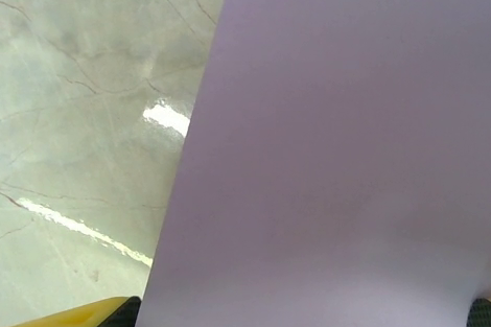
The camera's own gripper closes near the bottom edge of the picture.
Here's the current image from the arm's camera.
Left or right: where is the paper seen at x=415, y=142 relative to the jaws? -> Right.
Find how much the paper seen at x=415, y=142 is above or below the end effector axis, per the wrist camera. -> Up by 4 centimeters.
